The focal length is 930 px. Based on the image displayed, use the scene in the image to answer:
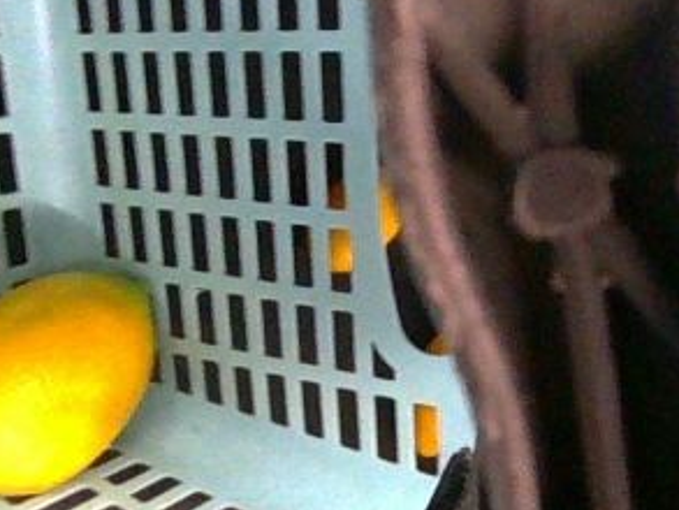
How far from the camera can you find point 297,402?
31.0cm

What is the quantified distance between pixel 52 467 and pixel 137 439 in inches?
1.58

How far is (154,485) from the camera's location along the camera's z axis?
1.067 ft

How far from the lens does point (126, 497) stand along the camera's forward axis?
0.318m

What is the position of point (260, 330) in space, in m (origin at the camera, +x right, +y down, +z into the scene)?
(-0.026, 0.025, 0.312)

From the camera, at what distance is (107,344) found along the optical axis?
1.041 ft

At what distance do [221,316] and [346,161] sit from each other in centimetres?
8.3

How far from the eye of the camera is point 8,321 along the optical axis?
0.306 metres

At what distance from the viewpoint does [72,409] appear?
30.9 centimetres

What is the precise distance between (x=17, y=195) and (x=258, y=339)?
0.332 feet

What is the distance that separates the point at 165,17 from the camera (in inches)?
12.01

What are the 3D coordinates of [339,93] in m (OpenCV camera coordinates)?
(0.000, -0.046, 0.267)

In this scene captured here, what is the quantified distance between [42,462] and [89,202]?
3.69 inches

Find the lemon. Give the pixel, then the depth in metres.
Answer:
(42,381), 0.303 metres

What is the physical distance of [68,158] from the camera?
13.44 inches
